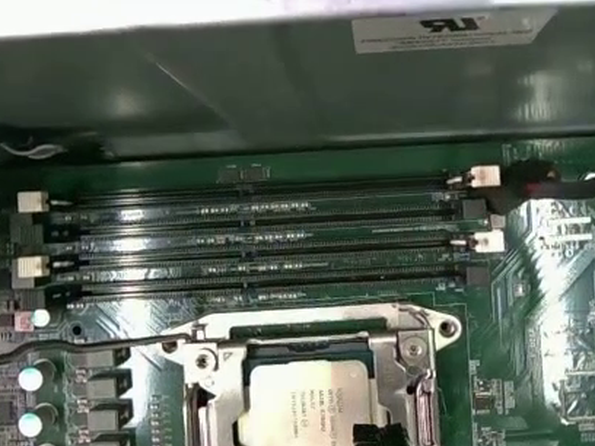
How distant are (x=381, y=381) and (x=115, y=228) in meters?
0.10

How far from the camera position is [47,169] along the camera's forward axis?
20.6 cm

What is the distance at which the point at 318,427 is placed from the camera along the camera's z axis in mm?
188

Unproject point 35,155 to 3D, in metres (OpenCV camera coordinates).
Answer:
(-0.081, -0.021, 0.188)

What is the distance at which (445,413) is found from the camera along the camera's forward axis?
192mm

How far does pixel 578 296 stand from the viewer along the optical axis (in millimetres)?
188

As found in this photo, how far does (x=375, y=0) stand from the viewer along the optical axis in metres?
0.05

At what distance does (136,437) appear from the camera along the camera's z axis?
7.95 inches

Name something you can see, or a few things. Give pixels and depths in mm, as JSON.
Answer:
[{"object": "silvery cpu cover", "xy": [311, 331], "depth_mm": 195}, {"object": "thin locking lever", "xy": [76, 347], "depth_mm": 199}]

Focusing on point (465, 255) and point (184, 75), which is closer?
point (184, 75)

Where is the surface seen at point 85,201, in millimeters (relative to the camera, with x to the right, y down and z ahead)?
(-71, -7, 203)

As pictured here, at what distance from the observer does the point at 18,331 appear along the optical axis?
20.6 centimetres

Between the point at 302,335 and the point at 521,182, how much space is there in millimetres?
87

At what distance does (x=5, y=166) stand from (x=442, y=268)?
153 millimetres

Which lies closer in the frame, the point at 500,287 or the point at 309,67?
the point at 309,67

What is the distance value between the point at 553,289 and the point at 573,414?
0.141 feet

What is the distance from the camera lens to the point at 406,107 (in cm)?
14.6

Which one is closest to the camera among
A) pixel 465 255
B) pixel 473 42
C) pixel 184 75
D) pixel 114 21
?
pixel 114 21
